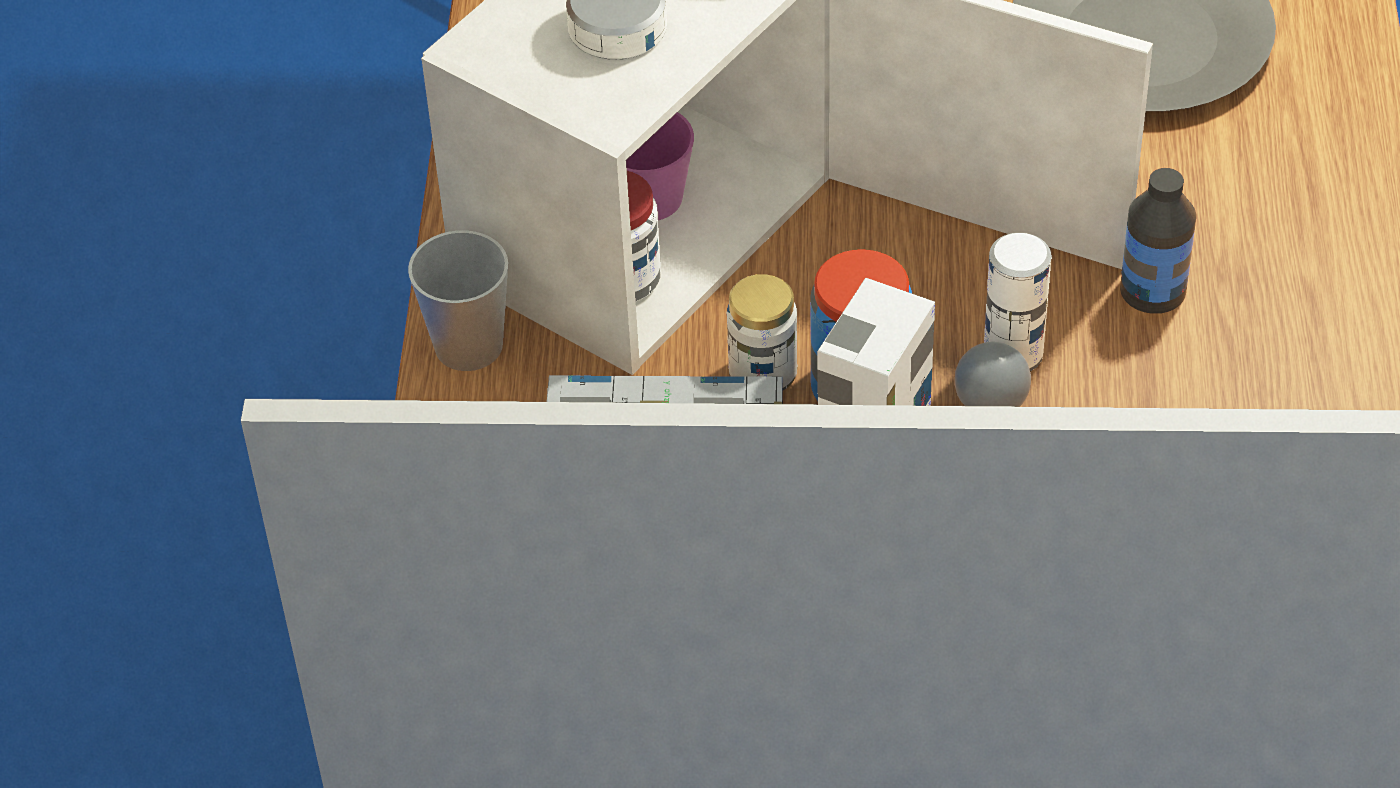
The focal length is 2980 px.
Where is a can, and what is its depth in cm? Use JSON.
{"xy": [1018, 294], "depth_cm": 255.8}
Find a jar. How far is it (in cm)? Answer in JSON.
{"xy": [762, 329], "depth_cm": 256.6}
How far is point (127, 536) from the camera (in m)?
3.751
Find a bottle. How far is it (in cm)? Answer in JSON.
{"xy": [1158, 245], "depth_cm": 261.9}
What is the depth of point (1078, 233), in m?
2.710
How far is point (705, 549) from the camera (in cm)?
211.1
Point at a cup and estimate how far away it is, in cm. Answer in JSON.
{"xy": [462, 296], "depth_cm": 268.2}
